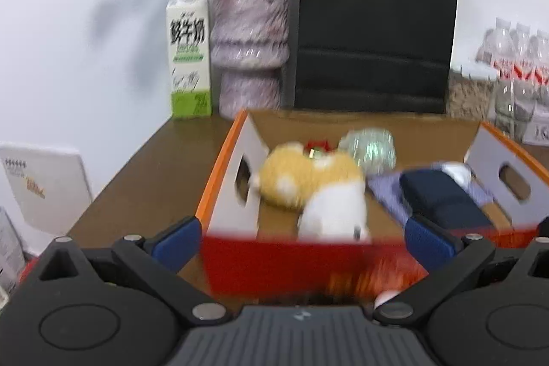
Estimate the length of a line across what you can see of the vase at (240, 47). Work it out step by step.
Actual size ≈ 12.8 cm
Edges: (211, 47), (288, 47)
Size in the image = 288 - 211 = 77 px
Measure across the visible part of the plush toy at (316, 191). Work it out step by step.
Actual size ≈ 10.1 cm
Edges: (260, 193), (364, 190)
Size in the image = sqrt((364 - 260)^2 + (193 - 190)^2) = 104 px
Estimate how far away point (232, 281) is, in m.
0.206
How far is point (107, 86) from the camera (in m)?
0.637
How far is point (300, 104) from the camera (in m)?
0.526
